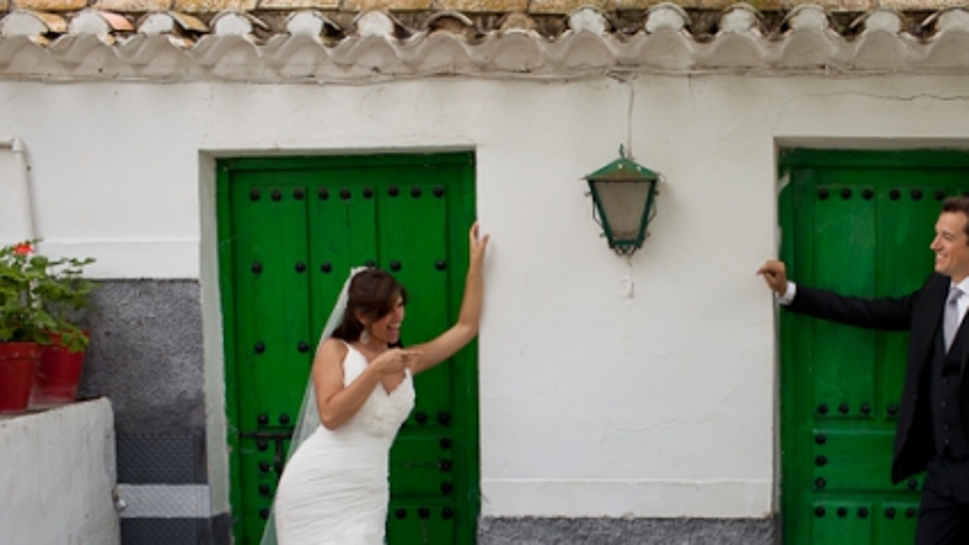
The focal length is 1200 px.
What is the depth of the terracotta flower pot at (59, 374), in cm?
445.7
